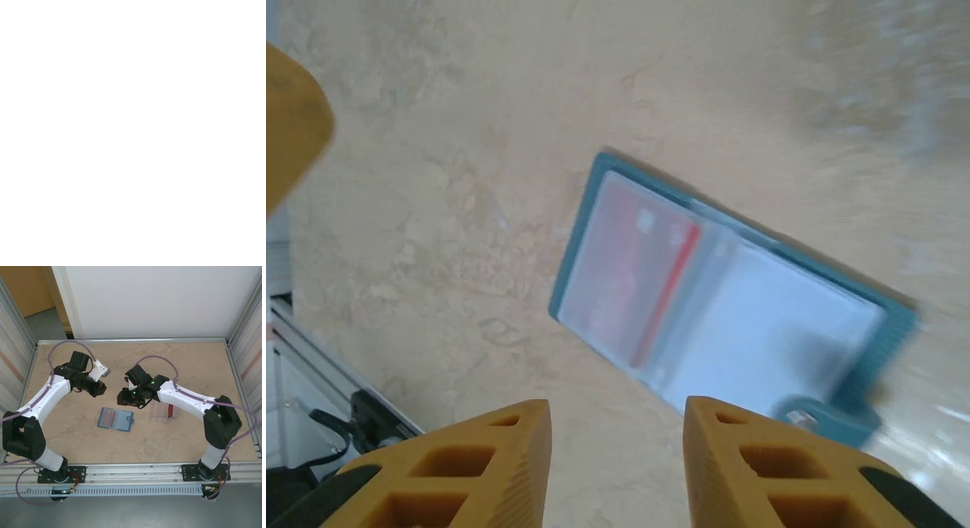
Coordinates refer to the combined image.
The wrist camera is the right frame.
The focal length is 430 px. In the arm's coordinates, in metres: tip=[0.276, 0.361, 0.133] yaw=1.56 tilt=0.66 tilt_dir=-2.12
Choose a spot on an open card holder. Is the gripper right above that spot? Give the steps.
Open card holder: pixel (761, 331)
Going straight down, the gripper lands at: (765, 306)
Gap right in the picture ≈ -0.001 m
Gap up in the picture ≈ -0.012 m
Picture right, in the arm's axes = (cos(yaw), sin(yaw)) = (cos(1.56), sin(1.56)) = (0.011, 1.000)
Picture up, in the arm's axes = (-sin(yaw), cos(yaw)) = (-1.000, 0.011)
Move = gap right × picture right + gap up × picture up = -0.001 × (0.011, 1.000) + (-0.012) × (-1.000, 0.011) = (0.012, -0.001) m
Target = tip + move = (0.276, 0.361) + (0.012, -0.001) = (0.288, 0.360) m
Distance to move = √(0.012² + (-0.001)²) = 0.012 m
Lined up (within 0.02 m)? 0.012 < 0.02, so yes
